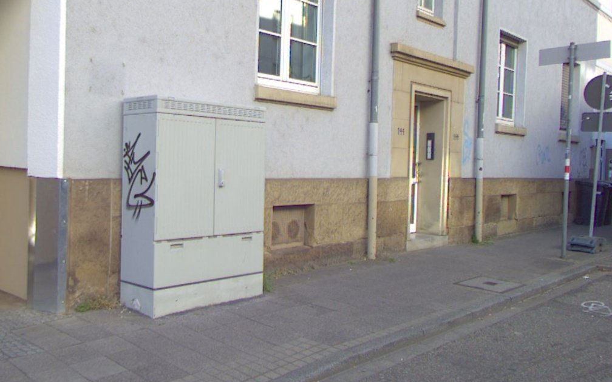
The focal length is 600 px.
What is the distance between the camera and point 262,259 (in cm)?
692

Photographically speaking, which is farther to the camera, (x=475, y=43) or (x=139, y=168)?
(x=475, y=43)

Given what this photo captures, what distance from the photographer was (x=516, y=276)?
8.05 metres

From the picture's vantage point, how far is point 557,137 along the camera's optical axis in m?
14.8

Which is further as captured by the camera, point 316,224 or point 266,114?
point 316,224

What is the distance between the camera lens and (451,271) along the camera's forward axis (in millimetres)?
7993

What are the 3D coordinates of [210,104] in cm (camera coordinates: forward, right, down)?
(545, -88, -76)

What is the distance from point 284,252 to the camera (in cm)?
720

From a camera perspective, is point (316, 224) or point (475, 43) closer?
point (316, 224)

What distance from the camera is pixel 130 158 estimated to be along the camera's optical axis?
5.19m

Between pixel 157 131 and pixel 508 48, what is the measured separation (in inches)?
409

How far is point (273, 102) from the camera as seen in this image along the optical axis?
694 centimetres

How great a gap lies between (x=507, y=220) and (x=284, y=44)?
7.27 m

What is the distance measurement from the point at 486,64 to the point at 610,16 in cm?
849

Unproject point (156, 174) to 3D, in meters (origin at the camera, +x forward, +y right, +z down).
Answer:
(4.97, -1.25, -0.13)

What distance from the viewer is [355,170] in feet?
27.4

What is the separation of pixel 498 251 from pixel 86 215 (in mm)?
6867

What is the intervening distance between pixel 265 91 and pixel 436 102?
15.2 feet

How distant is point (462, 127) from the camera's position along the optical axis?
1089 cm

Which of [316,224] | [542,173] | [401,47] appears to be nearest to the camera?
[316,224]

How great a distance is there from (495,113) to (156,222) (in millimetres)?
8550

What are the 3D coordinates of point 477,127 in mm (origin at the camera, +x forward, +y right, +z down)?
(11380, 3007, -1099)

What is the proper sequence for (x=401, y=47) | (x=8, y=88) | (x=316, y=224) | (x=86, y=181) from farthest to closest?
(x=401, y=47), (x=316, y=224), (x=8, y=88), (x=86, y=181)
